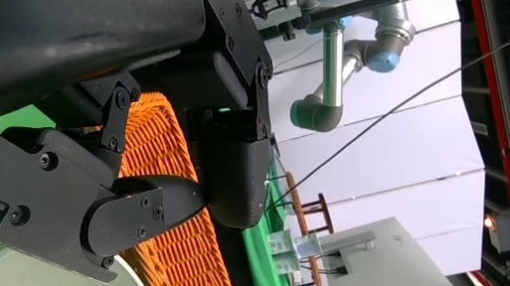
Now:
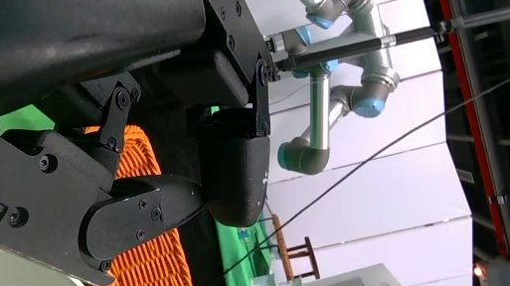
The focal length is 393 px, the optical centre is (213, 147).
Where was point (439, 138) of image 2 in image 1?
[455, 91]
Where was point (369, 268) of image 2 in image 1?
[381, 222]
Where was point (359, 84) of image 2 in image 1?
[373, 38]
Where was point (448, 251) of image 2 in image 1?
[460, 204]
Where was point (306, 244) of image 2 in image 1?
[320, 200]
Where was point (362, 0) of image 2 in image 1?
out of view
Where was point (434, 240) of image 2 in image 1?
[446, 194]
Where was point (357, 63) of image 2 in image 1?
[372, 15]
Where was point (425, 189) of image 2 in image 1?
[438, 143]
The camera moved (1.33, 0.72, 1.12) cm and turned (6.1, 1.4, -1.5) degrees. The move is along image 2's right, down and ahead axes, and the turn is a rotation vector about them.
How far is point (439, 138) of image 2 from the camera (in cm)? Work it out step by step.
In image 1: (455, 91)
Lens distortion: small
With the camera's turn undone = (455, 91) rotated by (-6.1, -1.4, 1.5) degrees = (441, 140)
Parallax in x = 441 − 439 = 2 px, too small to triangulate
Depth ≈ 189.6 cm
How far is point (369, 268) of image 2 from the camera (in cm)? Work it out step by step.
In image 1: (381, 222)
Lens distortion: small
With the camera's turn undone = (381, 222) rotated by (-6.1, -1.4, 1.5) degrees = (372, 270)
Parallax in x = 372 − 369 = 3 px, too small to triangulate
Depth ≈ 155.4 cm
